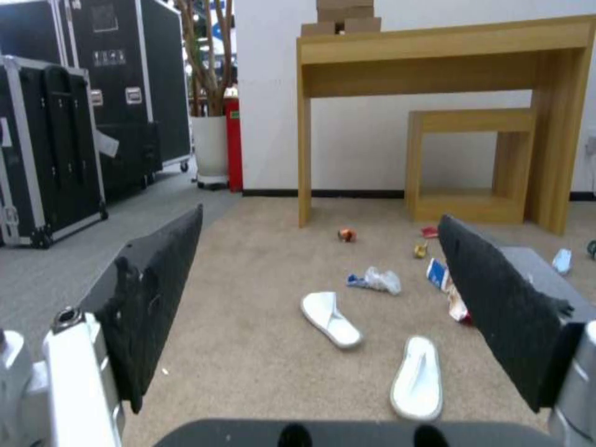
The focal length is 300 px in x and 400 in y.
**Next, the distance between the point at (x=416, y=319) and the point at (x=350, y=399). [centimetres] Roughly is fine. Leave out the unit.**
37

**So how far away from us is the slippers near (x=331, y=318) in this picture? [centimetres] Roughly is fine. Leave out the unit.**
93

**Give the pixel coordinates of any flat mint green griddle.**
no flat mint green griddle in view

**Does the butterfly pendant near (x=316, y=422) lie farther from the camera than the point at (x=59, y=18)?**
can't see any butterfly pendant

